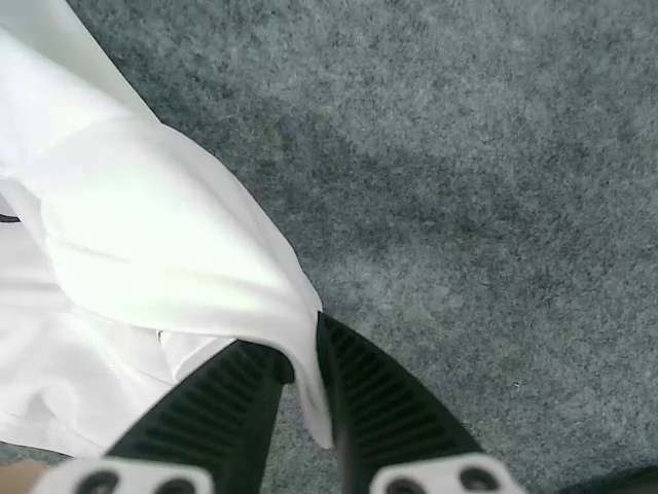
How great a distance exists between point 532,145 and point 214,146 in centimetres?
15.9

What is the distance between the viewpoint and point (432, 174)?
0.236 metres

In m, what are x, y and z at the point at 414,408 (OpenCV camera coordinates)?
(0.015, 0.032, 0.093)

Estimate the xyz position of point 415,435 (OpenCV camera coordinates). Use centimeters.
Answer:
(1.4, 3.5, 8.6)

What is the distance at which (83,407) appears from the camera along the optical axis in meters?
0.212

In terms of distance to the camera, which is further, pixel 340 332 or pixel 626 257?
pixel 626 257

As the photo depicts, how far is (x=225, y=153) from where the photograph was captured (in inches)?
8.74

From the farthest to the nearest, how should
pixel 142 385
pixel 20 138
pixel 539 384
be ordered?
1. pixel 539 384
2. pixel 142 385
3. pixel 20 138

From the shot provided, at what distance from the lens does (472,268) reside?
25.0cm

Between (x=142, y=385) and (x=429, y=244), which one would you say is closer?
(x=142, y=385)

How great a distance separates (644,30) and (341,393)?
0.246 meters

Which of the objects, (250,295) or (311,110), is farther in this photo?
(311,110)

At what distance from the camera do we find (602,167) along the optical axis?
9.67 inches

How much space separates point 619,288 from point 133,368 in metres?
0.260

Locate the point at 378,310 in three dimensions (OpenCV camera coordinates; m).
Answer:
(0.022, 0.034, 0.249)

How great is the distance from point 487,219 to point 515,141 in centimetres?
4.2

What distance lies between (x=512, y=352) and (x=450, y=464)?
20.7cm

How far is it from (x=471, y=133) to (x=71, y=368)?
220 millimetres

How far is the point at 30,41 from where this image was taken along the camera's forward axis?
0.555 ft

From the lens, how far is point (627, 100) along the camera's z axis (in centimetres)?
23.9

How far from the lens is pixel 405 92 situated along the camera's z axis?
8.87 inches

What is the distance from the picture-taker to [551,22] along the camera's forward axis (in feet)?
0.739

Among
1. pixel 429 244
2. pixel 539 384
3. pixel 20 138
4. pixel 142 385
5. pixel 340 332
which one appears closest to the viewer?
pixel 340 332
